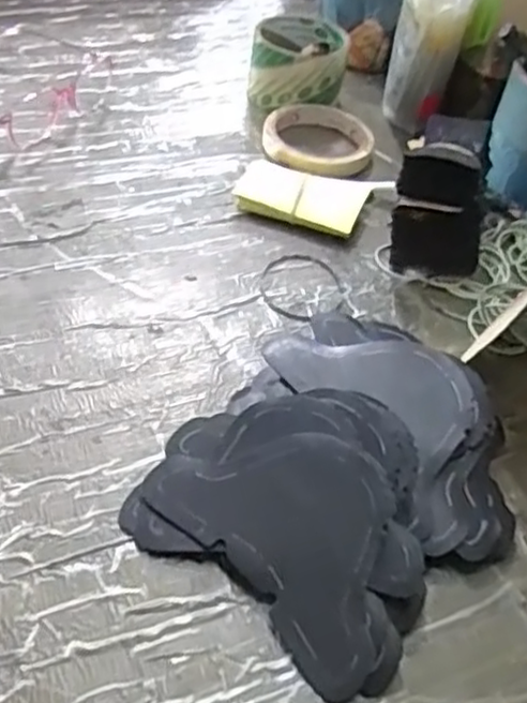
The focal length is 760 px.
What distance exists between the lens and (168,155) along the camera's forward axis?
60.6 centimetres

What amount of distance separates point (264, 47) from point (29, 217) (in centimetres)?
25.9

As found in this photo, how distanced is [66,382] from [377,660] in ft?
0.72

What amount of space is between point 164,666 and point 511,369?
0.28 m

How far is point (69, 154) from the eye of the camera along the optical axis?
582 millimetres

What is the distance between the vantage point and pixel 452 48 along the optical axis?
0.60 m

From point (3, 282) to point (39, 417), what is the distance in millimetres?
113

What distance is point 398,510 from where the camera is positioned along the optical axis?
38.6 cm

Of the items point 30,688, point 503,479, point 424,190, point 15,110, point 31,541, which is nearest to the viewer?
point 30,688

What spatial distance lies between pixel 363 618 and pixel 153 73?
53.4 centimetres

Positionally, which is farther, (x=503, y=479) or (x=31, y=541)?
(x=503, y=479)

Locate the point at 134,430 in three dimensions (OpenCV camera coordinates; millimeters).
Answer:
(-72, 43, 424)

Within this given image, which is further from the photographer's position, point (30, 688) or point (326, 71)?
point (326, 71)

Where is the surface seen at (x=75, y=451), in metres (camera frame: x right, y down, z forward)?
(-0.101, 0.053, 0.410)

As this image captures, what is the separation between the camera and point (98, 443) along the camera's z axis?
0.42 metres

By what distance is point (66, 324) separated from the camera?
46.7 cm

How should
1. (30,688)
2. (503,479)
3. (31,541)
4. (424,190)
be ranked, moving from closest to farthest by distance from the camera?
(30,688) → (31,541) → (503,479) → (424,190)

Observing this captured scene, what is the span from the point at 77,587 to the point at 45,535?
32 millimetres

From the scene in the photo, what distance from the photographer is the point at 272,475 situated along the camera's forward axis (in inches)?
15.28

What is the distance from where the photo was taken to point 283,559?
0.37m

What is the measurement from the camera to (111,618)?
0.35 metres

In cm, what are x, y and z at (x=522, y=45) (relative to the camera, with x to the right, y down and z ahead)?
(19.0, -22.4, 53.9)

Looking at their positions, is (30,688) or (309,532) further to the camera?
(309,532)
